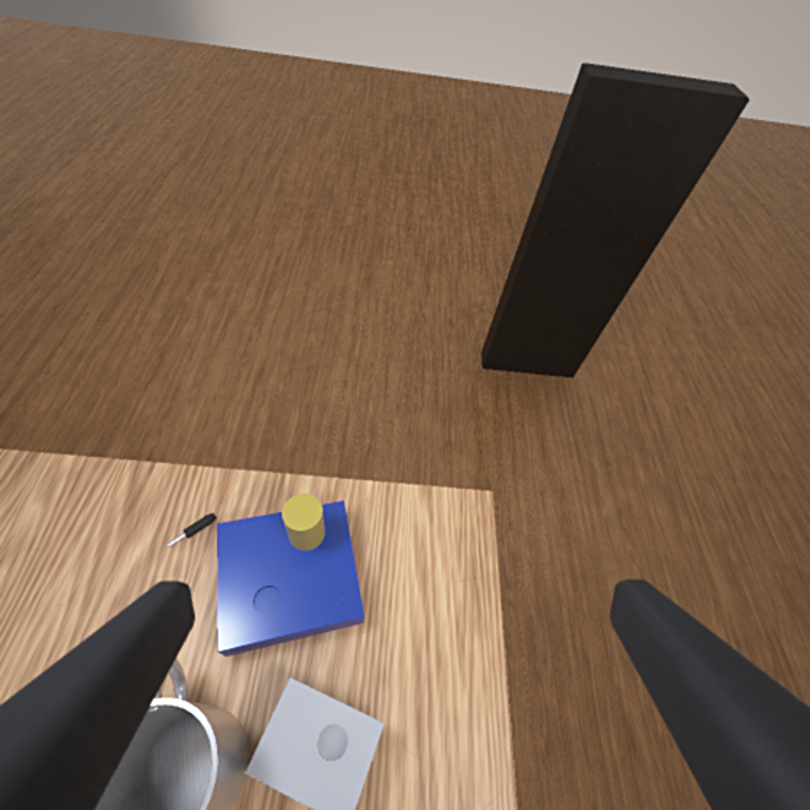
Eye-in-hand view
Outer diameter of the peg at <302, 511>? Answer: About 3.5cm.
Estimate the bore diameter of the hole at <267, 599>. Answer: About 2.5cm.
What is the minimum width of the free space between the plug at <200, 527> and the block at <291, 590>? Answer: About 1.7cm.
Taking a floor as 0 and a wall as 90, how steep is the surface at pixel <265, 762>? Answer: About 0 deg.
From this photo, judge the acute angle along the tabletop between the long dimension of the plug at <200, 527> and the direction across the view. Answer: About 42 deg.
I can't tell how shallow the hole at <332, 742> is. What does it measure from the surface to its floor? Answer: About 0.5cm.
